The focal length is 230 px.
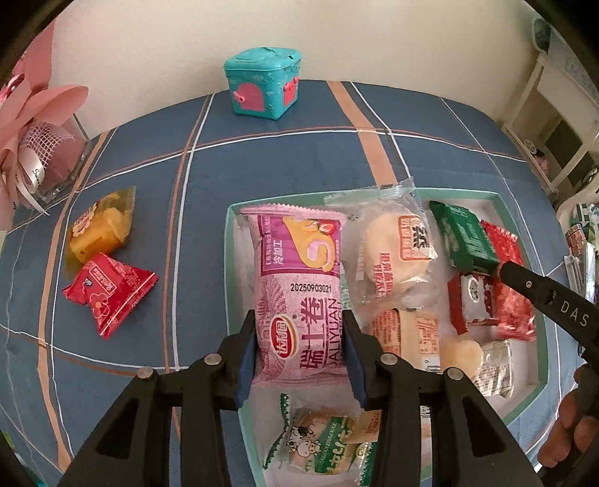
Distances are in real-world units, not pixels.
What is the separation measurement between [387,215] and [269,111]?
21.0 cm

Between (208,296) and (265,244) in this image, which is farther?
(208,296)

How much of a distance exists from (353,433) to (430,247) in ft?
0.412

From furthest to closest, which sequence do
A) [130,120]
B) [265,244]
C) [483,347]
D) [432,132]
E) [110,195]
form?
[130,120]
[432,132]
[110,195]
[483,347]
[265,244]

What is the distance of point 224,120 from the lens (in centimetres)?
25.7

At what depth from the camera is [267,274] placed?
105 millimetres

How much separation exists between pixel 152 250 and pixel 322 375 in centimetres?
18.0

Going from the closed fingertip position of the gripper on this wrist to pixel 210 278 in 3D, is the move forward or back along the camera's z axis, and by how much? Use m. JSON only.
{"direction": "forward", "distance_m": 0.044}

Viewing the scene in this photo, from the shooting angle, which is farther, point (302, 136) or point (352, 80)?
point (352, 80)

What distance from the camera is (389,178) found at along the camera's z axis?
21.7 cm

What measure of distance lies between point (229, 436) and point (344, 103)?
1.326 feet

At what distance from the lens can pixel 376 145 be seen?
23.4 centimetres

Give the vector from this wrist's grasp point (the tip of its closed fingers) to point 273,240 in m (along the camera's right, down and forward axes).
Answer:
(-0.012, -0.043, -0.020)

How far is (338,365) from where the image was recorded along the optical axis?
98 mm

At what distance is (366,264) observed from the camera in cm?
13.8

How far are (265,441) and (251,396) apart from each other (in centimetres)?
3.7

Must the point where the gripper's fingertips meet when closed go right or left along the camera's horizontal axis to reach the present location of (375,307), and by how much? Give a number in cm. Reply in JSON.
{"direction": "right", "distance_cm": 4.8}

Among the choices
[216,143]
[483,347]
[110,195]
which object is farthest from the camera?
[216,143]

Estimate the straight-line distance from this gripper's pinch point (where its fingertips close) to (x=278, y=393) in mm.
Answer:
61

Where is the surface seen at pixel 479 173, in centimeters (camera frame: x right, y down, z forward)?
(25.3, -11.6, 23.3)

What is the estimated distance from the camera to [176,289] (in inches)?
6.71

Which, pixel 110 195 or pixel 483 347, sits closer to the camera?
pixel 483 347

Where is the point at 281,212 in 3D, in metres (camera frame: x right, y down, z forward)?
(-0.009, -0.022, 0.117)

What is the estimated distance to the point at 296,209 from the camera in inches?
4.63

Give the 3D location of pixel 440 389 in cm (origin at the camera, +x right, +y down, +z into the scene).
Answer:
(5.1, 4.7, 6.0)

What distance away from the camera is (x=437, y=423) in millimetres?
52

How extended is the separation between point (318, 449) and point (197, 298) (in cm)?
14.2
